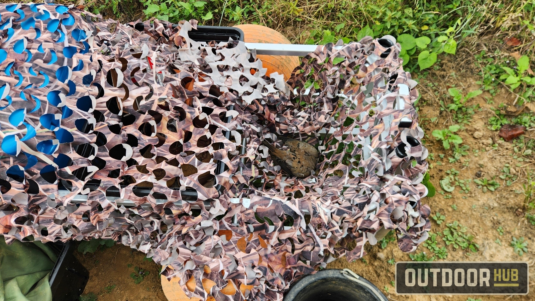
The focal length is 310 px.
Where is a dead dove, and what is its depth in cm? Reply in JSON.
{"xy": [294, 156], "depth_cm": 118.5}
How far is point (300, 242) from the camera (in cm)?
90.1
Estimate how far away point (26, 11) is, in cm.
89.1
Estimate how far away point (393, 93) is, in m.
0.899
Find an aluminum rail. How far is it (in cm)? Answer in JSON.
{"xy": [283, 49], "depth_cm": 114.6}
